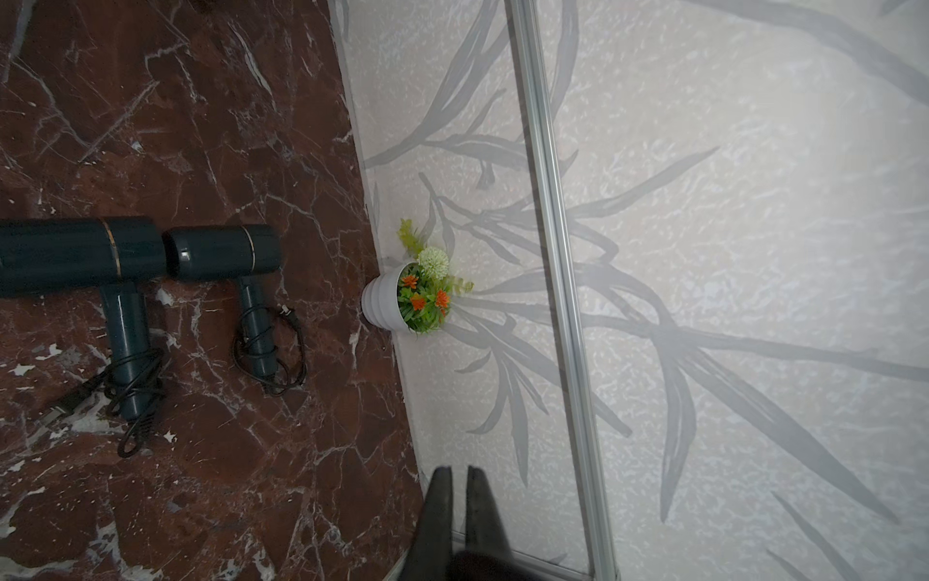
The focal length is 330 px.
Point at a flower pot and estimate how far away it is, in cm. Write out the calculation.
Pixel: (379, 297)
Opposite edges: (386, 328), (387, 272)
Size in the image = √((387 − 386)² + (328 − 272)²) = 56 px
Real size ≈ 10.0 cm
Distance from the camera = focal length × real size ÷ size in the image = 330 × 10.0 ÷ 56 = 58.9 cm
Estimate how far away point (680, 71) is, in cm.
42.8
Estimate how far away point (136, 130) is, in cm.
39.6
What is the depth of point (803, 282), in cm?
39.3
